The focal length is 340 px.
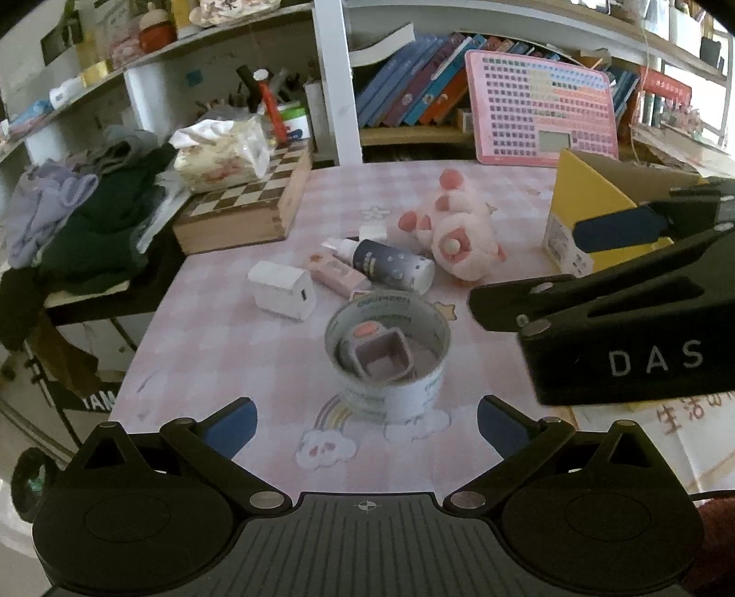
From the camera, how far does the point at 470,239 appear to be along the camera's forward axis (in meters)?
0.272

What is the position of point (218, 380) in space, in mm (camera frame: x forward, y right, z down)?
(260, -124, 52)

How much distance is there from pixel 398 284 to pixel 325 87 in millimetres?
406

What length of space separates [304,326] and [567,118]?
1.956 ft

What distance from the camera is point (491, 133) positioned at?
0.502m

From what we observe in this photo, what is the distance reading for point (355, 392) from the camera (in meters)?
0.208

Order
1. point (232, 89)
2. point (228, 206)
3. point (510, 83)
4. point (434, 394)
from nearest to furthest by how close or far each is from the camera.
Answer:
point (434, 394) → point (228, 206) → point (510, 83) → point (232, 89)

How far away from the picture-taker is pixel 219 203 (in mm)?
394

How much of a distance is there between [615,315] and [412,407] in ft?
0.560

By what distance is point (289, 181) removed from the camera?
1.366 feet

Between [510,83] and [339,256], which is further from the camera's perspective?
[510,83]

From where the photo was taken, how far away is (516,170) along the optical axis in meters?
0.510

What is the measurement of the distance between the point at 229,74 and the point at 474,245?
78.1 cm

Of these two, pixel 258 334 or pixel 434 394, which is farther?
pixel 258 334

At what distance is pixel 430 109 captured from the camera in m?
0.560

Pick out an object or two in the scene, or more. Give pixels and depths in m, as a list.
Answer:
- pink plush toy (455, 239): 0.279 m
- tape roll (388, 363): 0.216 m
- open yellow cardboard box (597, 207): 0.229 m
- white charger block (283, 290): 0.276 m
- tissue pack (221, 154): 0.376 m
- wooden chessboard box (244, 216): 0.373 m

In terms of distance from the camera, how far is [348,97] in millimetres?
473

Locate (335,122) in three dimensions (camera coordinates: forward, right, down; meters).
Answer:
(0.503, -0.057, -0.321)
